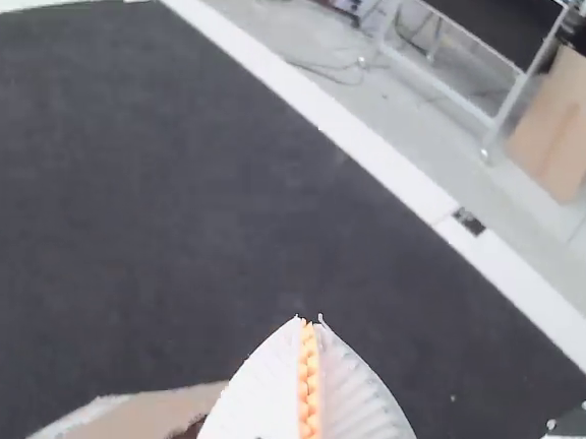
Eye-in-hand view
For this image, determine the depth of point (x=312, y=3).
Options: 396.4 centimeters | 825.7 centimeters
396.4 centimeters

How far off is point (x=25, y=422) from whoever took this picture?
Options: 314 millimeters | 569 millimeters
314 millimeters

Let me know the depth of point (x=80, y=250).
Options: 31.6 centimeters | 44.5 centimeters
44.5 centimeters

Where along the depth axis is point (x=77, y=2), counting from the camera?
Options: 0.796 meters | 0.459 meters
0.796 meters

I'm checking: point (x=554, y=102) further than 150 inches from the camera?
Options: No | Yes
No

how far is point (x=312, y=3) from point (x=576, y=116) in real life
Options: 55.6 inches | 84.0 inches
84.0 inches

